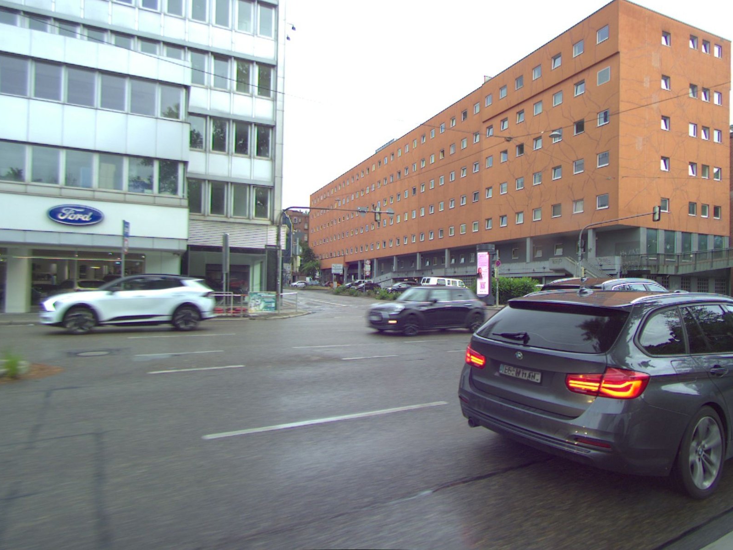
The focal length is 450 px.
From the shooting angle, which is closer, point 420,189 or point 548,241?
point 548,241

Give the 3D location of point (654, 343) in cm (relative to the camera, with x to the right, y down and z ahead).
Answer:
(230, 52, 363)

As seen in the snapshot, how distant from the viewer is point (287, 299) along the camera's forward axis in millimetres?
35716

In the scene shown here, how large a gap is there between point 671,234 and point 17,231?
175 feet

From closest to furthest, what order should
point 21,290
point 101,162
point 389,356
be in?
point 389,356
point 101,162
point 21,290

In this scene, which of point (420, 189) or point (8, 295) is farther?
point (420, 189)

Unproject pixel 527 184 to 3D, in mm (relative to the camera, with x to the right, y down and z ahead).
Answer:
(18797, -10160, 53210)

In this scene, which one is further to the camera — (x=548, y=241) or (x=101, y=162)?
(x=548, y=241)

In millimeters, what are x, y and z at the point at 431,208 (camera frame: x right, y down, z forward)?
(10300, -10140, 71647)

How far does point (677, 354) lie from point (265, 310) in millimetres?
19367

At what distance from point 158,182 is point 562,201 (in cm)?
4104

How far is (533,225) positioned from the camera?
52.1 metres

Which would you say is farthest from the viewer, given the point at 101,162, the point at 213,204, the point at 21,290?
the point at 213,204

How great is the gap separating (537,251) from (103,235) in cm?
4829

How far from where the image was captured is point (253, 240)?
2601cm

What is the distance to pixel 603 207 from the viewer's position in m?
43.8

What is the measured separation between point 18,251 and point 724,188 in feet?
224

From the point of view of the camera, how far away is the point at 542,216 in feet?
166

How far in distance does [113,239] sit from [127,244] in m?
2.73

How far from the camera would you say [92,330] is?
39.6ft

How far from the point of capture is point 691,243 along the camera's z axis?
47505mm

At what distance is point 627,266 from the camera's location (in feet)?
138

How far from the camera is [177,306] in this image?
43.1ft
